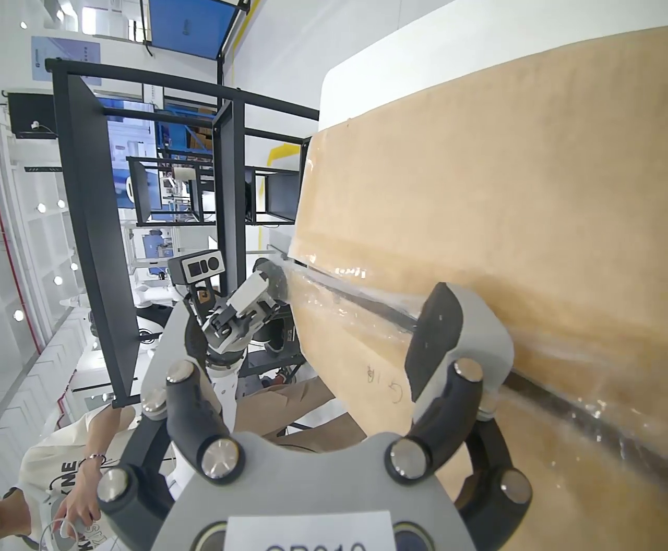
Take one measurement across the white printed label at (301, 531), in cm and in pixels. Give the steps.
Actual size ≈ 3.1 cm
Edges: (226, 531), (392, 531)
Size in the image = 392 - 226 = 166 px
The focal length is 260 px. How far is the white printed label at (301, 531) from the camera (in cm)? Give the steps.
Depth = focal length × actual size / size in the image = 260 × 3.1 / 166 = 4.9 cm
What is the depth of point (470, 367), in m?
0.071
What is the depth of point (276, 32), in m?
1.699
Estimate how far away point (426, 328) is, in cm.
9.1
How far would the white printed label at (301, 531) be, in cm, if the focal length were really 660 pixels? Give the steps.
Depth = focal length × actual size / size in the image = 660 × 3.1 / 166 = 12.3 cm
